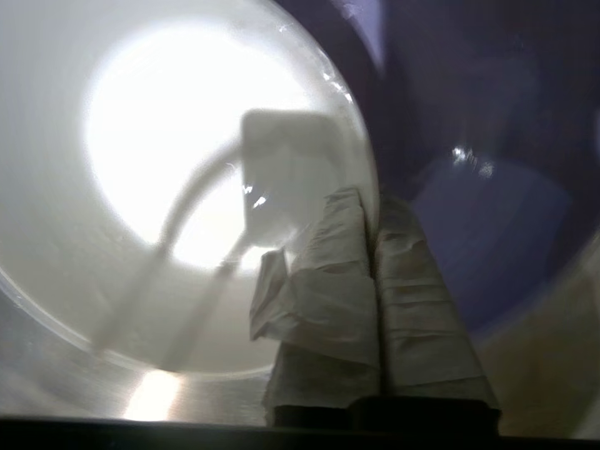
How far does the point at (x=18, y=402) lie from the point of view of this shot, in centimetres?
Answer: 22 centimetres
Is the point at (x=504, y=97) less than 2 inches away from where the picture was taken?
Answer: no
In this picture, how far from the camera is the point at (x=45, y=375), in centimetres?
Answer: 22 centimetres
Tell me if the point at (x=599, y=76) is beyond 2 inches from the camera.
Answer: yes
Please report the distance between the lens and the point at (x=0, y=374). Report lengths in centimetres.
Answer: 22 centimetres
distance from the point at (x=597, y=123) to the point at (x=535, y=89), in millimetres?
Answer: 26 millimetres
